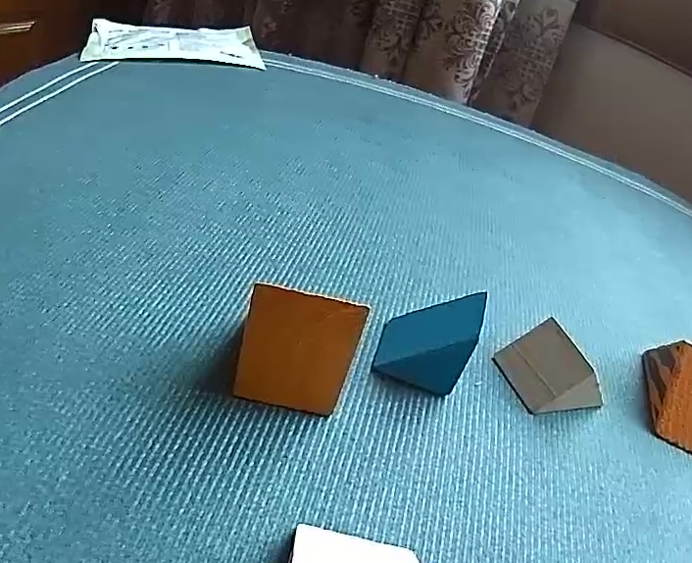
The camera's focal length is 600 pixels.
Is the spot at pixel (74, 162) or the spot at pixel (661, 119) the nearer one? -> The spot at pixel (74, 162)
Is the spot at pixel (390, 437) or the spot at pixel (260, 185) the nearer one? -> The spot at pixel (390, 437)
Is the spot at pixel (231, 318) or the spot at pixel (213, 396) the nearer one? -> The spot at pixel (213, 396)
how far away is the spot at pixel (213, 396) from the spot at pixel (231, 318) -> 1.5 in
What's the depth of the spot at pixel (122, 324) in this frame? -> 7.2 in
